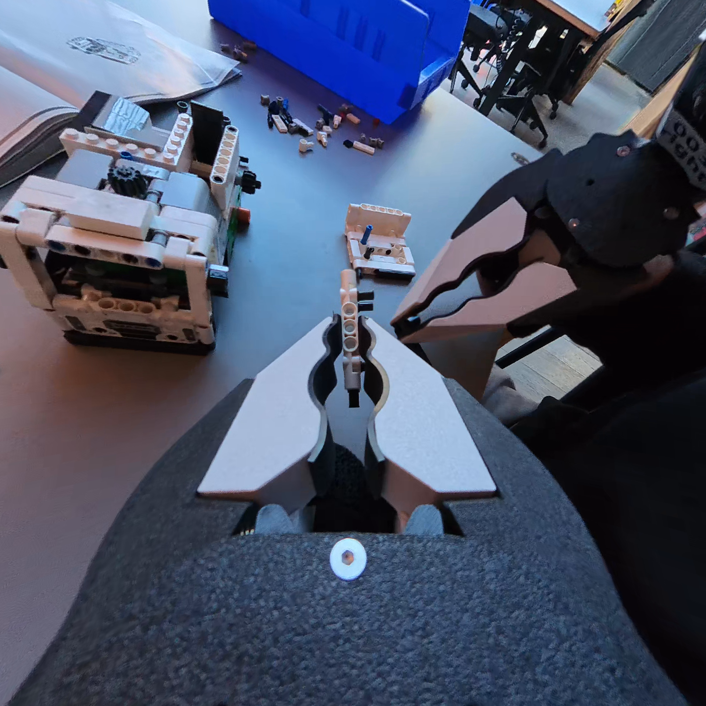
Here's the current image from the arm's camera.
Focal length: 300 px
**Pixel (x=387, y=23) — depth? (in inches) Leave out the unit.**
12.0

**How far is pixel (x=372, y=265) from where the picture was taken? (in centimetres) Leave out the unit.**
23.8

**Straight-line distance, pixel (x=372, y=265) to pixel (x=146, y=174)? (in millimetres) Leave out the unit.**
150

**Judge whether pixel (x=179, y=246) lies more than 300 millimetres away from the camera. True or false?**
false

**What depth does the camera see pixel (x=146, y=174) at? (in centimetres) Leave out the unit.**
13.9

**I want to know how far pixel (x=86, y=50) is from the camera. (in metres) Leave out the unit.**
0.253

